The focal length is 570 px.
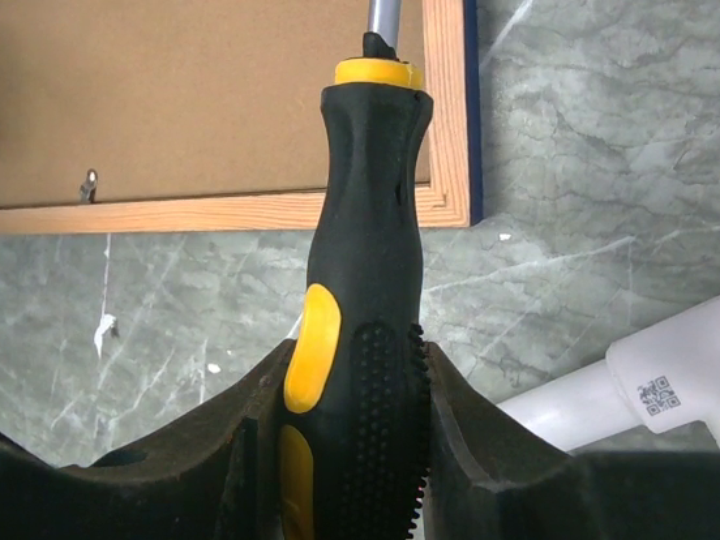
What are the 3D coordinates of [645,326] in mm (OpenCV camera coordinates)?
(105, 21, 204)

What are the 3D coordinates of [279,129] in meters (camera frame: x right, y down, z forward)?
(-0.035, -0.061, 0.248)

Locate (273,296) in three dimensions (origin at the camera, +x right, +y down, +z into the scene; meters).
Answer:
(-0.042, 0.013, 0.279)

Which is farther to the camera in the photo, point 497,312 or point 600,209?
point 497,312

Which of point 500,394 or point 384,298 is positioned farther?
point 500,394

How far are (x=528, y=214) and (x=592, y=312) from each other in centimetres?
4.4

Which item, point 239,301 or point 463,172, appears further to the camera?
point 239,301

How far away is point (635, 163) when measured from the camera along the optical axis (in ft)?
0.64

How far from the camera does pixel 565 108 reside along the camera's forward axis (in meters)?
0.20

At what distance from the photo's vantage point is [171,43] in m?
0.27

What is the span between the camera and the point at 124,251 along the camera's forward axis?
32.0 centimetres

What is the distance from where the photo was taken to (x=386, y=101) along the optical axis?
0.350ft

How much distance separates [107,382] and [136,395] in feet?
0.08

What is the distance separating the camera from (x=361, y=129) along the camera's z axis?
4.24 inches

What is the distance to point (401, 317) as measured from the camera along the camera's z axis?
0.357 ft

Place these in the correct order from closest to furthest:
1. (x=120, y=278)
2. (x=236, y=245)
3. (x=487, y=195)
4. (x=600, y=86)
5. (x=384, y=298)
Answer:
(x=384, y=298) < (x=600, y=86) < (x=487, y=195) < (x=236, y=245) < (x=120, y=278)

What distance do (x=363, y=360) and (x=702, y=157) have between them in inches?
5.93

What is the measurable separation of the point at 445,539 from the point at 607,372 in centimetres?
13.0

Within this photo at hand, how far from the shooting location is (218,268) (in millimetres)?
291

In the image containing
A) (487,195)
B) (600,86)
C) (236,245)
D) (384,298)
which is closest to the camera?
(384,298)

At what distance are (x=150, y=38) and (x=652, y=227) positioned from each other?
235 mm

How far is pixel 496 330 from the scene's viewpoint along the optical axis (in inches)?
9.06

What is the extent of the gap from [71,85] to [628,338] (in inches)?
11.50
